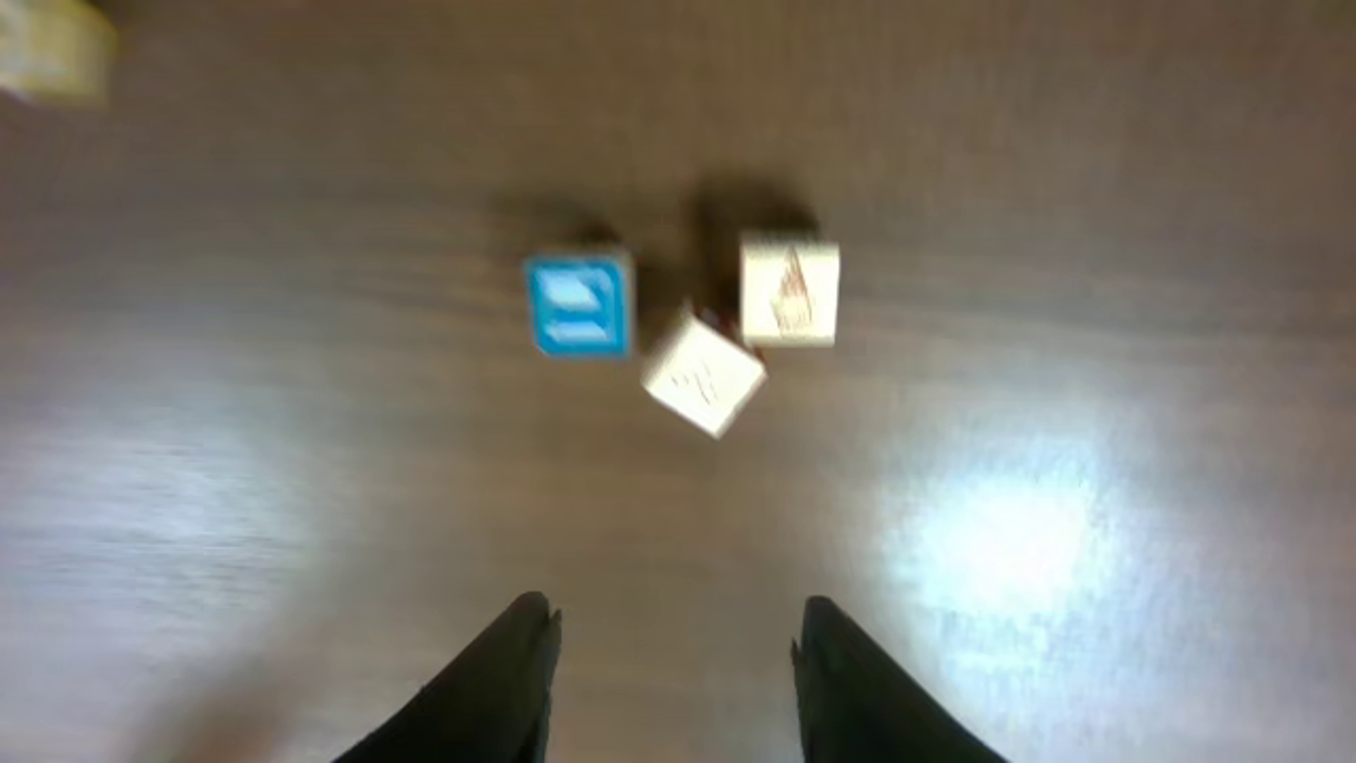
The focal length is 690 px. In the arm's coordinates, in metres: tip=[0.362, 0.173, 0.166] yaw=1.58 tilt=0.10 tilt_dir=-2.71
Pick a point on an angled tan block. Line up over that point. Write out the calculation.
Angled tan block: pixel (700, 376)
Going straight down, the gripper lands at: (691, 338)
Offset right in the picture ≈ 0.003 m
Offset up in the picture ≈ -0.013 m
Picture right, in the arm's axes = (cos(yaw), sin(yaw)) = (cos(1.58), sin(1.58)) = (-0.009, 1.000)
Picture up, in the arm's axes = (-sin(yaw), cos(yaw)) = (-1.000, -0.009)
Move = offset right * picture right + offset up * picture up = 0.003 * (-0.009, 1.000) + (-0.013) * (-1.000, -0.009) = (0.013, 0.003) m
New position = tip + move = (0.362, 0.173) + (0.013, 0.003) = (0.375, 0.176) m
Distance to move = sqrt(0.013^2 + 0.003^2) = 0.013 m
Already lined up (within 0.02 m)? 0.013 < 0.02, so yes
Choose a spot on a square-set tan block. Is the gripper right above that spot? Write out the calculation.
Square-set tan block: pixel (789, 291)
Going straight down, the gripper lands at: (691, 338)
Offset right in the picture ≈ 0.031 m
Offset up in the picture ≈ 0.017 m
Picture right, in the arm's axes = (cos(yaw), sin(yaw)) = (cos(1.58), sin(1.58)) = (-0.009, 1.000)
Picture up, in the arm's axes = (-sin(yaw), cos(yaw)) = (-1.000, -0.009)
Move = offset right * picture right + offset up * picture up = 0.031 * (-0.009, 1.000) + 0.017 * (-1.000, -0.009) = (-0.017, 0.031) m
New position = tip + move = (0.362, 0.173) + (-0.017, 0.031) = (0.345, 0.204) m
Distance to move = sqrt((-0.017)^2 + 0.031^2) = 0.035 m
Lined up (within 0.02 m)? 0.035 >= 0.02, so no
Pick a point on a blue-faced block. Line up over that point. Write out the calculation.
Blue-faced block: pixel (577, 308)
Going straight down, the gripper lands at: (691, 338)
Offset right in the picture ≈ -0.038 m
Offset up in the picture ≈ 0.010 m
Picture right, in the arm's axes = (cos(yaw), sin(yaw)) = (cos(1.58), sin(1.58)) = (-0.009, 1.000)
Picture up, in the arm's axes = (-sin(yaw), cos(yaw)) = (-1.000, -0.009)
Move = offset right * picture right + offset up * picture up = -0.038 * (-0.009, 1.000) + 0.010 * (-1.000, -0.009) = (-0.010, -0.038) m
New position = tip + move = (0.362, 0.173) + (-0.010, -0.038) = (0.352, 0.135) m
Distance to move = sqrt((-0.010)^2 + (-0.038)^2) = 0.039 m
Already lined up (within 0.02 m)? 0.039 >= 0.02, so no
